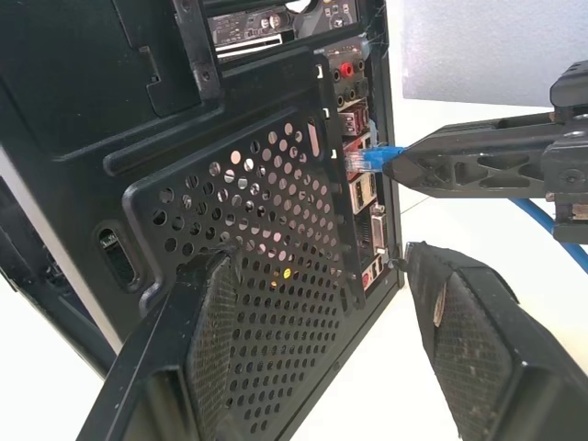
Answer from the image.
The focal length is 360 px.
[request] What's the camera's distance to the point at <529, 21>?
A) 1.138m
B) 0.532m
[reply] B
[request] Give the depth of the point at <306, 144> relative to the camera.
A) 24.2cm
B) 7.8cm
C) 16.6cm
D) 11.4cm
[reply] C
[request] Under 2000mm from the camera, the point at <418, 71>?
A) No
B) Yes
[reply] B
